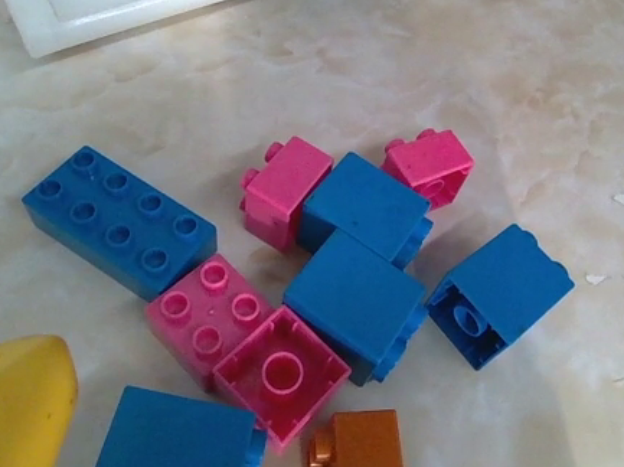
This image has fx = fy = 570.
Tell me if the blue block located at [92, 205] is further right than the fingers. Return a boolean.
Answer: False
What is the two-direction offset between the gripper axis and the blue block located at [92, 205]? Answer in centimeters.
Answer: Left by 9.3 cm; down by 3.0 cm
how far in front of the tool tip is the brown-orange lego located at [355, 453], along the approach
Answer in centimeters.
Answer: 3.9 cm
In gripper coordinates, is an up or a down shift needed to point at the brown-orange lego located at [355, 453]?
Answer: Down
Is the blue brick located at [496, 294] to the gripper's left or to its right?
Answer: Right
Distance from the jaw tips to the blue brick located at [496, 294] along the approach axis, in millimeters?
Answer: 89 mm
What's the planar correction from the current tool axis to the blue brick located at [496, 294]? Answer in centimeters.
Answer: Right by 5.0 cm; down by 5.6 cm
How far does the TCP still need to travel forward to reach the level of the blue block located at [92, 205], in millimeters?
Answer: 104 mm
